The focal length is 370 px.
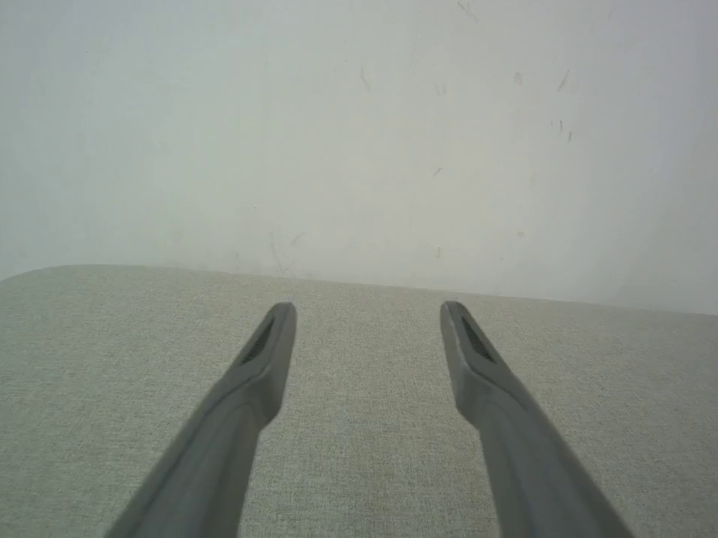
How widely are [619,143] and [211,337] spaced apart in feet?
2.009

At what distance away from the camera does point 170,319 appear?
35.5cm

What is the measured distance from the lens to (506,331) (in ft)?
1.254

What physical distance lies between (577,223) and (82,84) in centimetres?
76.3

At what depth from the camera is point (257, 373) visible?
0.082 meters

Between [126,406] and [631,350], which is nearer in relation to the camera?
[126,406]

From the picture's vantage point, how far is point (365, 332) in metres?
0.354

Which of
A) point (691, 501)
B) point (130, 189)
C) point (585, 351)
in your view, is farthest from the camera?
point (130, 189)

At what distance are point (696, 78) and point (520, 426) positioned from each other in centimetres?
68.7

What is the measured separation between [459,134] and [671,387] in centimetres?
40.5

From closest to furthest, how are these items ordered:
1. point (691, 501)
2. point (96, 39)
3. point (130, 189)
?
1. point (691, 501)
2. point (96, 39)
3. point (130, 189)

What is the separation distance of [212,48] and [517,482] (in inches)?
23.12

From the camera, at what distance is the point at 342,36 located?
0.485 meters

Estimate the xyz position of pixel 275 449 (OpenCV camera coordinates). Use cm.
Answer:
(-5.2, 11.3, 22.7)

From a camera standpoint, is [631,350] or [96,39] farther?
[96,39]

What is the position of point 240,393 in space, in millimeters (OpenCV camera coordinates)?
(-25, 26, 78)

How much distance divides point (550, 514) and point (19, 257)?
2.798 feet

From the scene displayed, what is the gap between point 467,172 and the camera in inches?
21.99

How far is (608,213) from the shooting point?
1.901 ft

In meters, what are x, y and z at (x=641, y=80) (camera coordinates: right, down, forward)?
(0.397, -0.268, 0.491)

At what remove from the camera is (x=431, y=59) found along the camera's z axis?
0.493m

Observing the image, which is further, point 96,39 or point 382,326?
point 96,39

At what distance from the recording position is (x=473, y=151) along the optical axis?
0.544 meters
